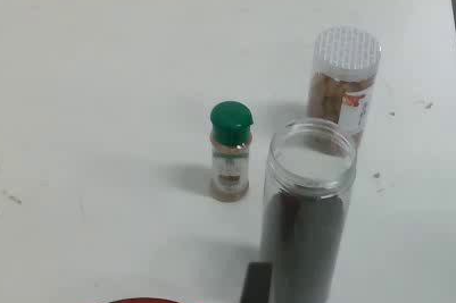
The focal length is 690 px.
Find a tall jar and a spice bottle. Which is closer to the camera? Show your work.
Tall jar: pixel (311, 160), depth ≈ 46.4 cm
Spice bottle: pixel (230, 115), depth ≈ 59.6 cm
Compare the depths: 46.4 < 59.6
Answer: tall jar
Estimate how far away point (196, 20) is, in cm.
83.8
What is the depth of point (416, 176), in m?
0.710
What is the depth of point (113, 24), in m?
0.818
